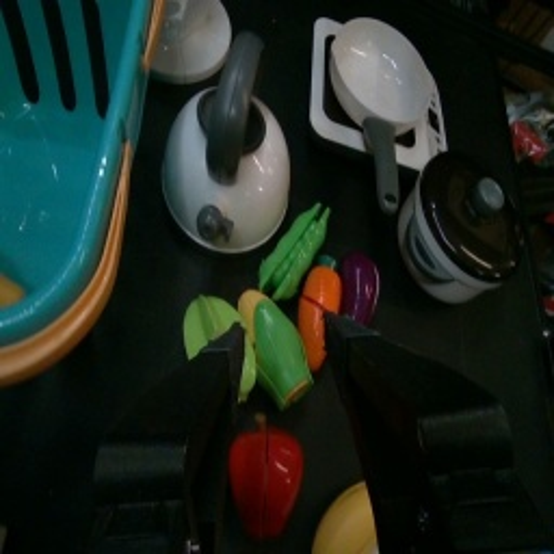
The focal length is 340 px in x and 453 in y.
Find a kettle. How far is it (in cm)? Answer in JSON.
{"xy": [226, 172], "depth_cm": 25.0}
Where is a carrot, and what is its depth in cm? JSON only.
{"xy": [321, 291], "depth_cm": 28.9}
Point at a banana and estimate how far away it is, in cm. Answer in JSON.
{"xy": [347, 526], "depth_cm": 23.5}
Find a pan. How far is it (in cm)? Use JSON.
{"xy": [379, 78], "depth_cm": 37.7}
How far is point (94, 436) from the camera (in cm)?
24.3
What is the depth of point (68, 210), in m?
0.29
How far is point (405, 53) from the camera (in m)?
0.39
